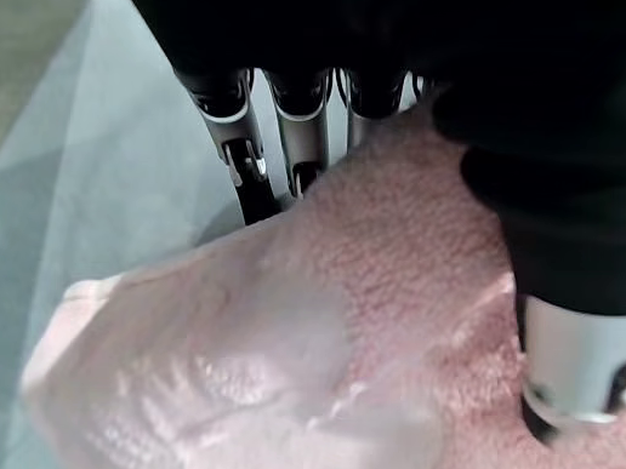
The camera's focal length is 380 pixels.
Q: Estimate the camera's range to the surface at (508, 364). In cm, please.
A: 11.5cm
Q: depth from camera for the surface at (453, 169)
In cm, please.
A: 9.8cm
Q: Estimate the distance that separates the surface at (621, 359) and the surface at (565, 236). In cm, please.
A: 5.6cm
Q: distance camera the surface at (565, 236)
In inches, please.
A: 2.3in
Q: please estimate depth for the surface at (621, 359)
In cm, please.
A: 8.8cm
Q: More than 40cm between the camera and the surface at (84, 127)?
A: no
